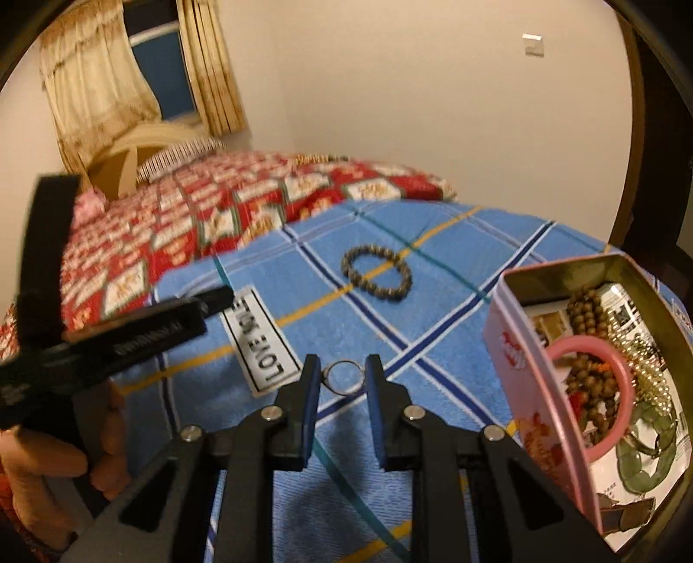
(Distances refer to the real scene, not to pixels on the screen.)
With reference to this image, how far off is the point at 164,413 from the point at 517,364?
21.3 cm

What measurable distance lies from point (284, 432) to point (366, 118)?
1700 millimetres

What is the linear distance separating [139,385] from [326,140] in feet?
6.517

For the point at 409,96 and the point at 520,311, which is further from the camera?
the point at 409,96

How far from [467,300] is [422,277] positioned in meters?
0.041

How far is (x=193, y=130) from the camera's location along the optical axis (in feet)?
4.829

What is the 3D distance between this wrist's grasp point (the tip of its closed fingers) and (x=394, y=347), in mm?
51

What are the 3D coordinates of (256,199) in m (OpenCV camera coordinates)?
(-0.133, -0.156, 0.396)

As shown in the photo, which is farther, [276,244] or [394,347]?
[276,244]

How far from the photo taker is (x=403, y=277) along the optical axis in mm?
205

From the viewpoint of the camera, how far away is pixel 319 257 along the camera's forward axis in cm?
24.0

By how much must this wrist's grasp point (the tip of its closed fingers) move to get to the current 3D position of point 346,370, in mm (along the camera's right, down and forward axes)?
(4, 9, 29)

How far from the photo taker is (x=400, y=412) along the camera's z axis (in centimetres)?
7.8

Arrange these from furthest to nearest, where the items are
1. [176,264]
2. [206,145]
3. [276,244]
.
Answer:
[206,145]
[176,264]
[276,244]

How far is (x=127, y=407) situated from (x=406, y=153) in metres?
1.565

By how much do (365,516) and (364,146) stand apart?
1.767 m

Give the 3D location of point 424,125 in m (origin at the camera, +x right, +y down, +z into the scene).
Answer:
(0.443, -0.875, 1.108)

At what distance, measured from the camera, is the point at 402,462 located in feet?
0.207

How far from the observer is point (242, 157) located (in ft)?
3.097

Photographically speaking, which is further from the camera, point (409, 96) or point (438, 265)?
point (409, 96)

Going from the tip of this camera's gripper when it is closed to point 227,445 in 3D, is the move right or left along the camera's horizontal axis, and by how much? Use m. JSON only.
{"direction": "left", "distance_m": 0.034}

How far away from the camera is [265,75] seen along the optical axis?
1.548 metres

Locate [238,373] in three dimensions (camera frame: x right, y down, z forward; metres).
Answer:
(-0.066, 0.051, 0.162)

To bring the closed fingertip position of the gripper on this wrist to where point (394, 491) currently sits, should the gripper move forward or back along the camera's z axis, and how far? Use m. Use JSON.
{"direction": "back", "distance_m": 0.029}

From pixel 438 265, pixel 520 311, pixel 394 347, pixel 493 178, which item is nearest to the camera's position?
pixel 520 311

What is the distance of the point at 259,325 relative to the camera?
0.191m

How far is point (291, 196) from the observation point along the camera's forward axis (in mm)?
380
